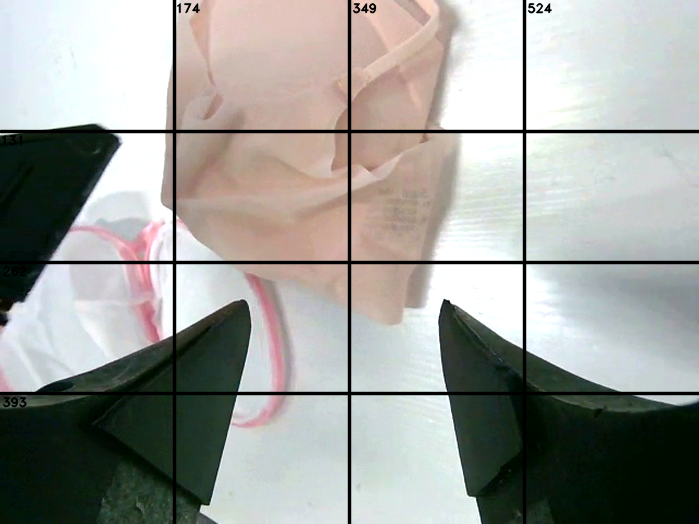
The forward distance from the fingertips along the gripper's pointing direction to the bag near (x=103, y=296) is 11.3 cm.
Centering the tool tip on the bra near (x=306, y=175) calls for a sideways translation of 1.7 cm to the left.
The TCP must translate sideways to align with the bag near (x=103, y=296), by 20.0 cm to the left.
